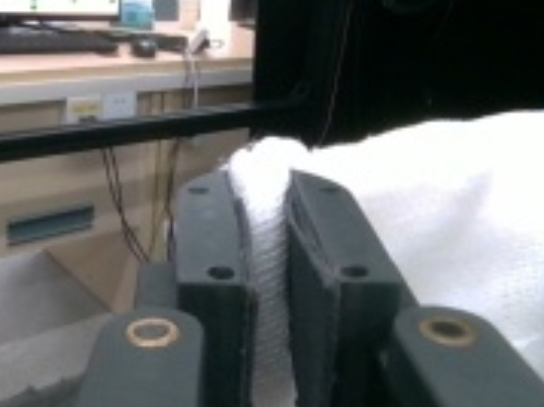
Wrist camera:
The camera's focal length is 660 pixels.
Prompt: Is the surface at (196, 83) more distant from the camera than 8.7 feet?
Response: No

Prompt: Are the camera and the surface at (101, 359) separated by more than 0.29 feet?
Response: No

Prompt: What depth does the camera see the surface at (217, 98) at in feet?
Response: I'd say 5.2 feet.

Prompt: Report the depth value at the surface at (83, 92). (in feet)
Response: Close to 4.3 feet.

Prompt: Tell me the distance from the viewpoint to the surface at (7, 344). (in feet)
Response: About 5.3 feet.

Prompt: Checking: how far is the surface at (101, 359) from the surface at (196, 83) in feet?
Response: They're about 4.9 feet apart.

Prompt: Can you tell how far the surface at (101, 186) is from the camera in feet?
Response: About 4.9 feet from the camera.

Prompt: What is the distance between the camera and the surface at (41, 296) in feet?
Response: 6.0 feet from the camera.

